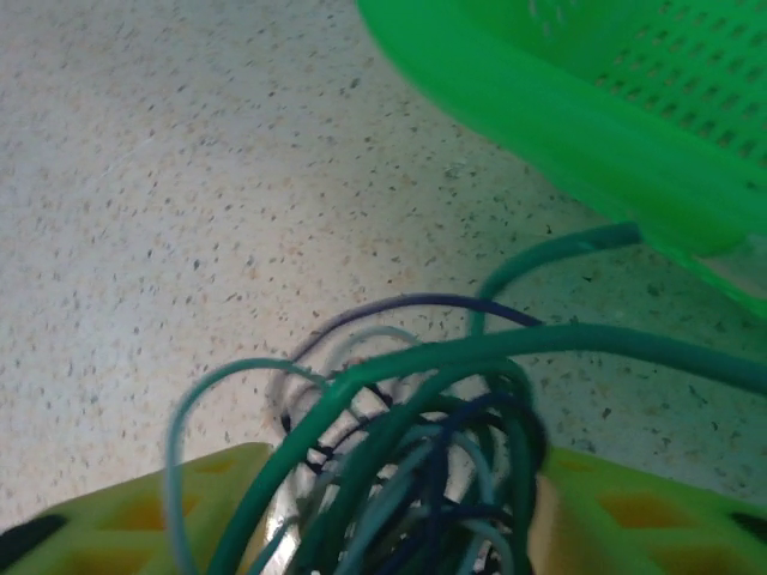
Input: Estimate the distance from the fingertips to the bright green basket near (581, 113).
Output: Measured from the fingertips, the bright green basket near (581, 113) is 71mm away.
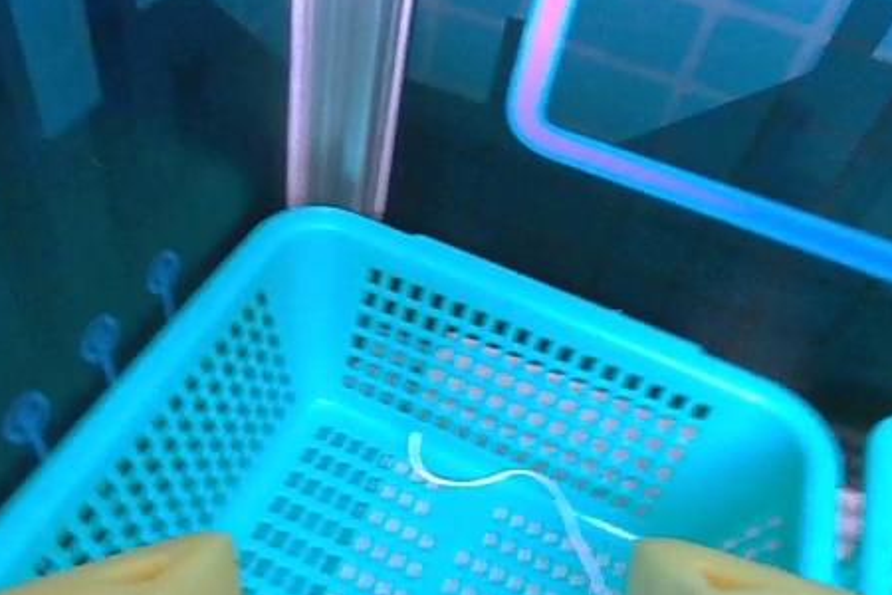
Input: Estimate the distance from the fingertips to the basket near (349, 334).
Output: Measured from the fingertips, the basket near (349, 334) is 296mm away.
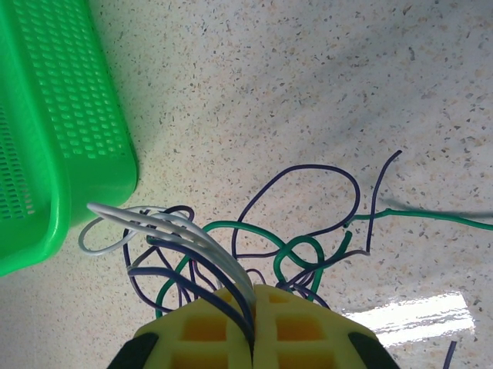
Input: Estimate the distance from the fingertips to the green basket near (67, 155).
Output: Measured from the fingertips, the green basket near (67, 155) is 191mm away.
